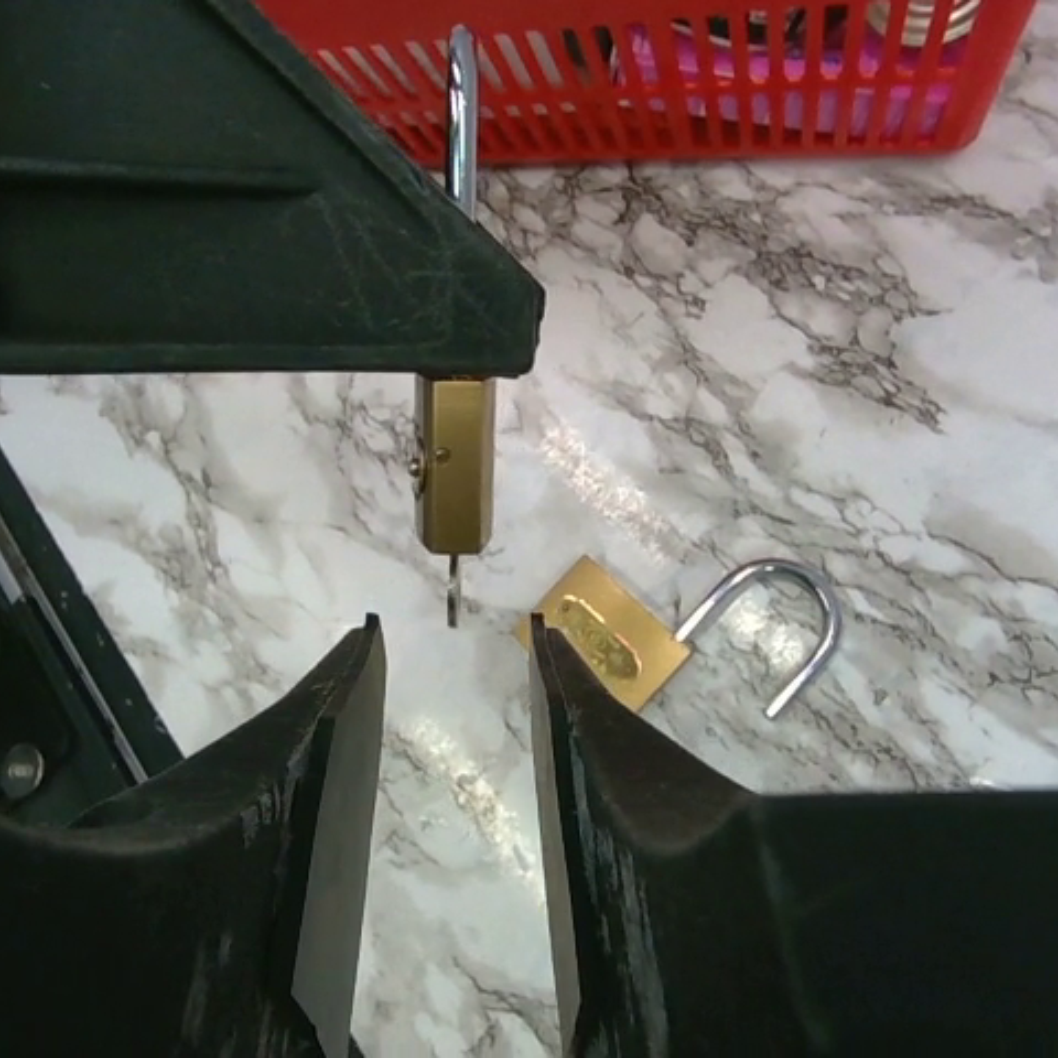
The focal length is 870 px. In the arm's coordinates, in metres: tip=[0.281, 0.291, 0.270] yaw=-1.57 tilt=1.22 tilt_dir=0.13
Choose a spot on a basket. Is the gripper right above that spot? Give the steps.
Basket: pixel (585, 78)
Where the gripper would land: (671, 756)
Offset right in the picture ≈ -0.004 m
Offset up in the picture ≈ 0.295 m
Picture right, in the arm's axes = (cos(yaw), sin(yaw)) = (cos(-1.57), sin(-1.57)) = (0.001, -1.000)
Picture up, in the arm's axes = (-sin(yaw), cos(yaw)) = (1.000, 0.001)
Move = offset right × picture right + offset up × picture up = -0.004 × (0.001, -1.000) + 0.295 × (1.000, 0.001) = (0.295, 0.004) m
Goal = tip + move = (0.281, 0.291) + (0.295, 0.004) = (0.576, 0.295) m
Distance to move = √(0.295² + 0.004²) = 0.295 m
Lined up (within 0.02 m)? 0.295 ≥ 0.02, so no
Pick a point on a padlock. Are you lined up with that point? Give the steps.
Padlock: pixel (620, 638)
Where the gripper would land: (671, 756)
Offset right in the picture ≈ -0.016 m
Offset up in the picture ≈ 0.050 m
Picture right, in the arm's axes = (cos(yaw), sin(yaw)) = (cos(-1.57), sin(-1.57)) = (0.001, -1.000)
Picture up, in the arm's axes = (-sin(yaw), cos(yaw)) = (1.000, 0.001)
Move = offset right × picture right + offset up × picture up = -0.016 × (0.001, -1.000) + 0.050 × (1.000, 0.001) = (0.050, 0.016) m
Goal = tip + move = (0.281, 0.291) + (0.050, 0.016) = (0.331, 0.307) m
Distance to move = √(0.050² + 0.016²) = 0.052 m
Lined up (within 0.02 m)? 0.052 ≥ 0.02, so no
